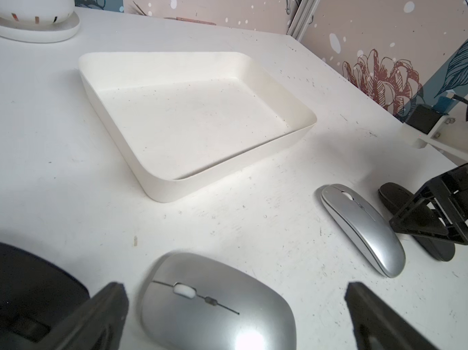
lateral delta fingertips to the white storage box at (197, 114)
[A] right 0.055 meters [B] left 0.055 meters
Answer:
B
lateral delta fingertips to the grey mouse at (213, 314)
Answer:
left 0.016 meters
how far forward along the approach axis is the white storage box at (197, 114) relative to the finger tips
[A] 0.242 meters [B] 0.372 meters
Answer:
A
